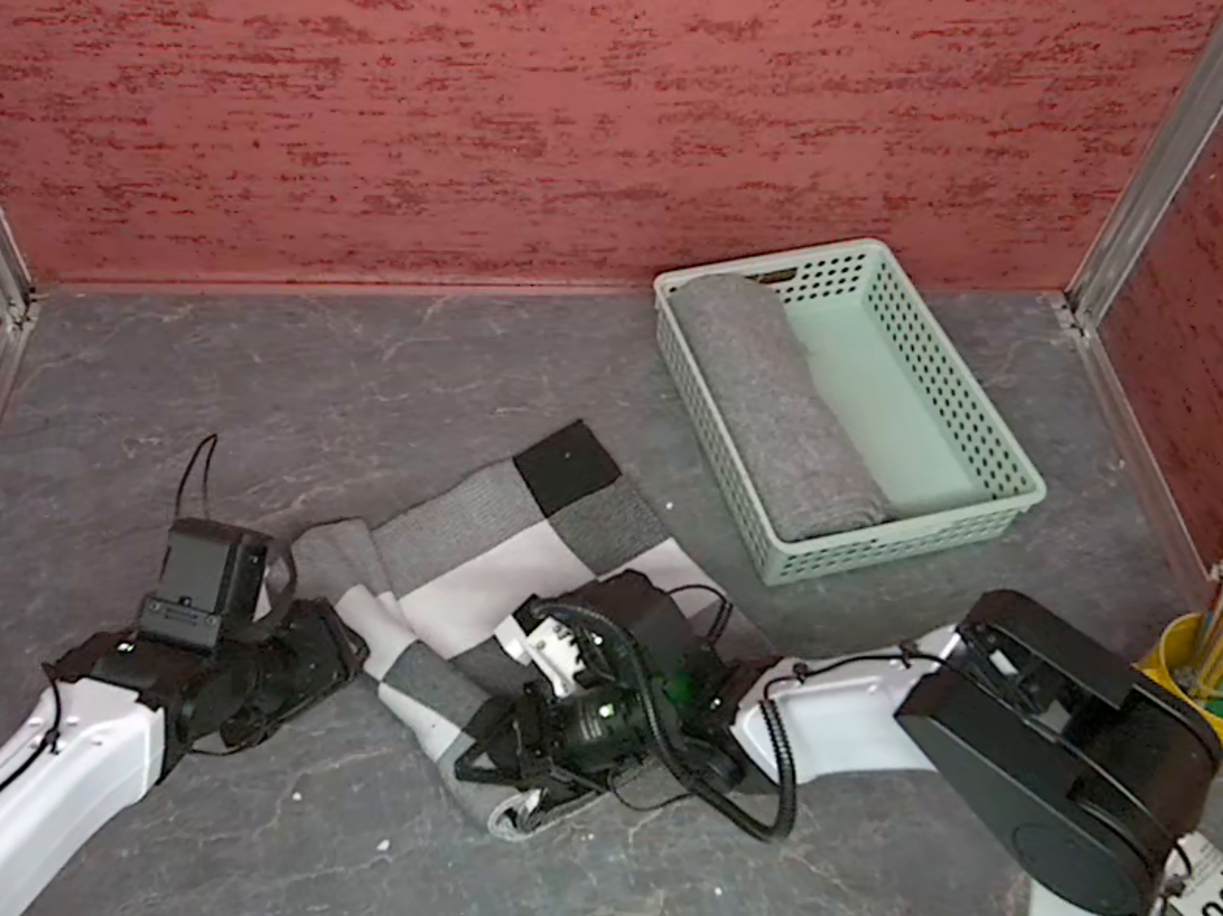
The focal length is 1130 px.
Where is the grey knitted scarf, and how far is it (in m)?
(746, 335), 1.088 m
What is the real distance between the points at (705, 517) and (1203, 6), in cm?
63.7
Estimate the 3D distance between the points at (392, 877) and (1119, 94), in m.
0.962
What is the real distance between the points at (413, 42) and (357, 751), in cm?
61.7
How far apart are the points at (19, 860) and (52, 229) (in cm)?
85.6
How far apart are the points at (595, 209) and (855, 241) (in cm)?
27.7
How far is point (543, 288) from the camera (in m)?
1.258
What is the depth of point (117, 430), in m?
1.117
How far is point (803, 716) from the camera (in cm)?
63.7
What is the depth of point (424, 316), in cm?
121.5
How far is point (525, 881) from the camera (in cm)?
85.1
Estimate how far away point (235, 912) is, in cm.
83.6
